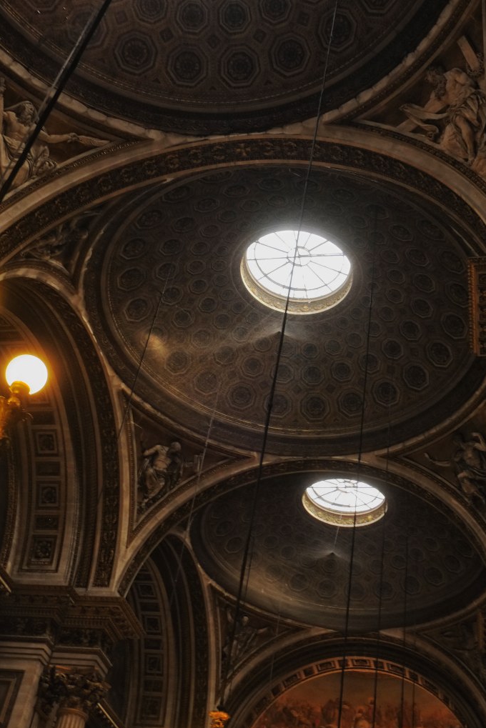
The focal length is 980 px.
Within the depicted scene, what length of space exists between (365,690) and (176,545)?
672 centimetres

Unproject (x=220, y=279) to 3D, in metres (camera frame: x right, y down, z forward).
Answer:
(-0.37, -1.40, 16.20)

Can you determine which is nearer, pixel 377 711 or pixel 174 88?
pixel 174 88

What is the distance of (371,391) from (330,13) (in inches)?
283

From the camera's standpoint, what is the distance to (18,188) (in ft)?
41.4

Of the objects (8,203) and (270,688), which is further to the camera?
(270,688)

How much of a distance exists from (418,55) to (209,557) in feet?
40.0

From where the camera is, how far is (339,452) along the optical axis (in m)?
17.7

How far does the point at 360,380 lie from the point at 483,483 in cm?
276

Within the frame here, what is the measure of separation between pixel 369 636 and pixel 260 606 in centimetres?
252

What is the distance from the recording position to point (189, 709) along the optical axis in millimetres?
20527

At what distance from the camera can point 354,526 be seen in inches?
725

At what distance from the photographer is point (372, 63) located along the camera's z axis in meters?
12.1

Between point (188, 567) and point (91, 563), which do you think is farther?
point (188, 567)

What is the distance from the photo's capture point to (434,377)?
16.3 metres

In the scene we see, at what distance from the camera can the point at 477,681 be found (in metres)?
20.3

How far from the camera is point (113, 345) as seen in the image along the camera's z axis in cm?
1619

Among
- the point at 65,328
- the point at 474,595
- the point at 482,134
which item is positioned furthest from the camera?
the point at 474,595

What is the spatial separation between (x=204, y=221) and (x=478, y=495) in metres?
6.48

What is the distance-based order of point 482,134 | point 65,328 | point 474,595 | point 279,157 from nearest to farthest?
point 482,134
point 279,157
point 65,328
point 474,595

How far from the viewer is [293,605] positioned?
859 inches

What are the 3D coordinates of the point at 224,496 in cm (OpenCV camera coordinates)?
(-36, 261, 1920)

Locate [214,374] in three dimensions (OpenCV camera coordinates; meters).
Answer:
(-0.51, 0.18, 17.33)
